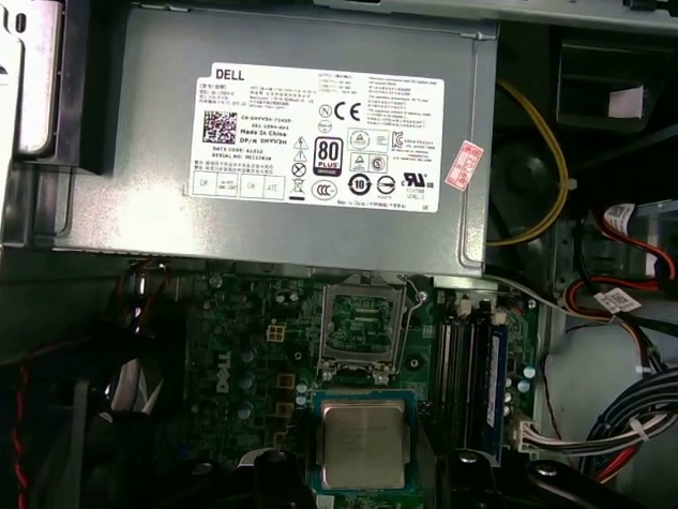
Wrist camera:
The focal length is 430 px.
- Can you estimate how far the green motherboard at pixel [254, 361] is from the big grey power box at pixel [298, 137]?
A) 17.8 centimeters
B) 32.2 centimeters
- A
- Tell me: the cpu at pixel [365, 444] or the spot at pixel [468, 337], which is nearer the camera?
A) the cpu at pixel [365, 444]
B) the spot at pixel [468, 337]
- A
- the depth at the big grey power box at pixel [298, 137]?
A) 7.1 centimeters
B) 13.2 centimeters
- B
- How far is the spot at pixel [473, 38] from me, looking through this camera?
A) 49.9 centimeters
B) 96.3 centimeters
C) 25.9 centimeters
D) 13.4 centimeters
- D
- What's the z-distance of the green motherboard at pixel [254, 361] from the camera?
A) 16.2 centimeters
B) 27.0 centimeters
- B
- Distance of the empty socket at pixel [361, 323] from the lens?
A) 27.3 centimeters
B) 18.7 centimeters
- A
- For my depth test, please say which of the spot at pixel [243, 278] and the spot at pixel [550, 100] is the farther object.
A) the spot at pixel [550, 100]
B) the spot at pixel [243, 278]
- B
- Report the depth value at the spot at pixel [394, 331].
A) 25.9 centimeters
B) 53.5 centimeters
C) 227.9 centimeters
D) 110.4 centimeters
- A
